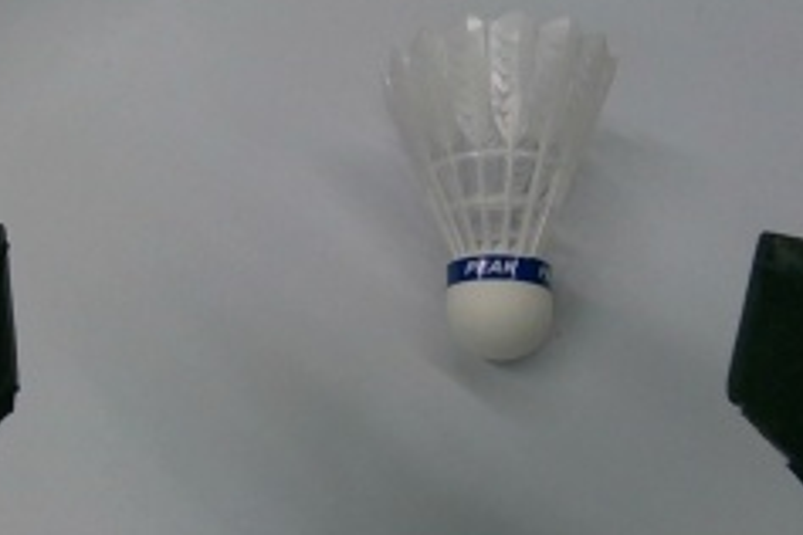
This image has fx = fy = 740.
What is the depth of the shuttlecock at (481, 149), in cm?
17.9
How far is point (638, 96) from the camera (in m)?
0.225
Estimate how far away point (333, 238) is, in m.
0.213
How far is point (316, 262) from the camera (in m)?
0.209
